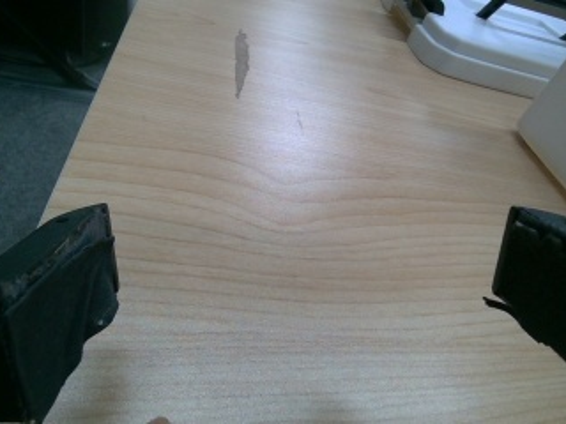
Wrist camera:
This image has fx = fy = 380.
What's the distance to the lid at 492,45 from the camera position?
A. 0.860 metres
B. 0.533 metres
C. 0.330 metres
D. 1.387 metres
C.
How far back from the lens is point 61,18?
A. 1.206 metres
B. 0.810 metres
A.
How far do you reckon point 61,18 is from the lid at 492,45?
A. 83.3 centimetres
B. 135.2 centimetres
B.
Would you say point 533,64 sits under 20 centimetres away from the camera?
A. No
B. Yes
A.
